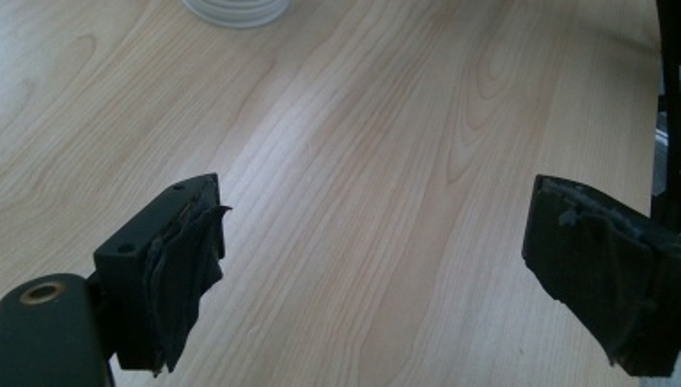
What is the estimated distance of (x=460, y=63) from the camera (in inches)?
10.66

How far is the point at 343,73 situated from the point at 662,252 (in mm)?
205

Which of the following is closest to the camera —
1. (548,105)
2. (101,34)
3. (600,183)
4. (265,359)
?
(265,359)

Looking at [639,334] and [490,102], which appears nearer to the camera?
[639,334]

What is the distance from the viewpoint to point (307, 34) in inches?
9.91

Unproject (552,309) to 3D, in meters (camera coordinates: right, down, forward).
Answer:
(0.111, 0.061, 0.203)

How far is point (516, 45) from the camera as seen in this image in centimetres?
29.3

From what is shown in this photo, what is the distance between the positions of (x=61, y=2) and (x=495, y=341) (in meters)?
0.307

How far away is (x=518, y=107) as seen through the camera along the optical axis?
26.4cm

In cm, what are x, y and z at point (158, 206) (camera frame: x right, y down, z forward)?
(-3.6, 0.3, 7.5)

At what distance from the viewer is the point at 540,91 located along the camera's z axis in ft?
0.905

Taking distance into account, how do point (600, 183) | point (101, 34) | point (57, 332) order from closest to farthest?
point (57, 332) < point (101, 34) < point (600, 183)

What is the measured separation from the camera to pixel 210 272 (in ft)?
0.277

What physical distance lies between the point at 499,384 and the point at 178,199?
0.173 meters

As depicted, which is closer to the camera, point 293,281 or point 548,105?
point 293,281

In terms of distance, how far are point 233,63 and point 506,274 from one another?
19.7cm

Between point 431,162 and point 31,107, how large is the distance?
216mm

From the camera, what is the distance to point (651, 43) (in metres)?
0.335

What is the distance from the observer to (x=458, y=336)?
0.612 feet

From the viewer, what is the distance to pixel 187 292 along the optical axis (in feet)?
0.253

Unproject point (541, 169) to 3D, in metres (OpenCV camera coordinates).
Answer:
(0.127, -0.015, 0.244)

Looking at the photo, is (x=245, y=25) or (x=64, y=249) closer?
(x=64, y=249)

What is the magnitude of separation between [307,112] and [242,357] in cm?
13.4
